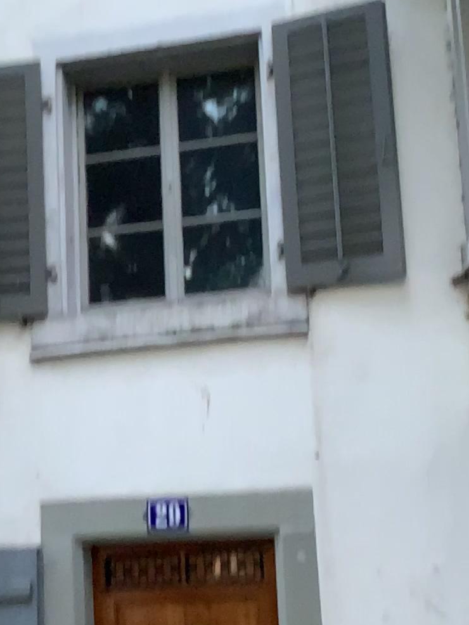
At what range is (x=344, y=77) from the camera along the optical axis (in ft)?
16.6

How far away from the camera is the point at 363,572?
4592 millimetres

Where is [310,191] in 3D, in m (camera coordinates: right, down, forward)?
(0.37, -0.58, 4.97)

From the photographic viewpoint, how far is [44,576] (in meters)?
4.88

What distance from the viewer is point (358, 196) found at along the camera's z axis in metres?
4.92

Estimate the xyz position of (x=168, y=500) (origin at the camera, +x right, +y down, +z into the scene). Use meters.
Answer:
(-0.32, 0.90, 4.80)

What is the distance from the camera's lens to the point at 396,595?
4553 millimetres

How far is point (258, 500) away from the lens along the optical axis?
4.78m

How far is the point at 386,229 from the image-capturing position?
16.0ft

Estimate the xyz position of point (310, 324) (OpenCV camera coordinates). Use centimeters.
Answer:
(36, 6, 487)

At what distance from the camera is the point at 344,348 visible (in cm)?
482

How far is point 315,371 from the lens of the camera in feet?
15.8
